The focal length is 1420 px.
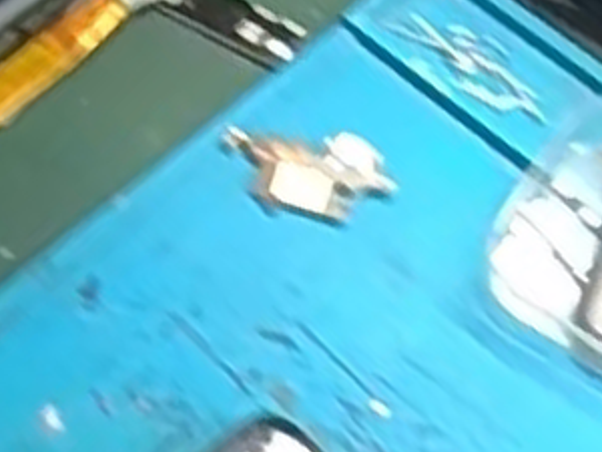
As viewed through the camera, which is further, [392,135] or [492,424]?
[392,135]

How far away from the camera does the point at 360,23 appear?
388mm

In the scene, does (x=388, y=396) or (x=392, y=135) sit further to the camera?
(x=392, y=135)

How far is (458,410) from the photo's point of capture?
1.101 feet

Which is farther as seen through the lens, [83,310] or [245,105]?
[245,105]

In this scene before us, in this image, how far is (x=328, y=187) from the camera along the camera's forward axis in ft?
1.17

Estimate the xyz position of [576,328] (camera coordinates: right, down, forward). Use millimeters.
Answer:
(65, 24, 347)

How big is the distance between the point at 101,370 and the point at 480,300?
9.4cm

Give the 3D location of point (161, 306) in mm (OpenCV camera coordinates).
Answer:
(-33, 19, 335)

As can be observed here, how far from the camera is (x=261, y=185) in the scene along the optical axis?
35.5 cm

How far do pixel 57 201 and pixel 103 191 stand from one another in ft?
0.04

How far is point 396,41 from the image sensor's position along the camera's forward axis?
388 millimetres

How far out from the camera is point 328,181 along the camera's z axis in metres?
0.36

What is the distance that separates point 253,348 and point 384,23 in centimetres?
10.6

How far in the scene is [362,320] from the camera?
0.34m

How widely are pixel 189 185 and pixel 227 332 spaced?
0.04 meters

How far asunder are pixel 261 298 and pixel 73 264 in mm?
46

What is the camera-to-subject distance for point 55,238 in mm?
339

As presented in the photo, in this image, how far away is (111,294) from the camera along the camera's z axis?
334mm

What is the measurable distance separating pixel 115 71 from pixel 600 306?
13.5cm

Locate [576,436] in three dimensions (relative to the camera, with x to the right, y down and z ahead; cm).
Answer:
(6.3, 4.8, 33.6)
